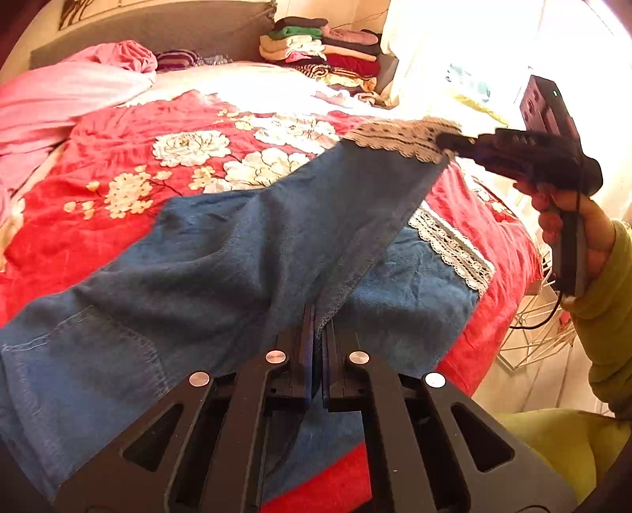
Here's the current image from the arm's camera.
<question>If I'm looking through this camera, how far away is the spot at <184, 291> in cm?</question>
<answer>Approximately 12.8 centimetres.</answer>
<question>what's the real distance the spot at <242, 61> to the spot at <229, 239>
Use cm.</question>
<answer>Approximately 197.1 centimetres.</answer>
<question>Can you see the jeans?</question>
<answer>Yes.</answer>
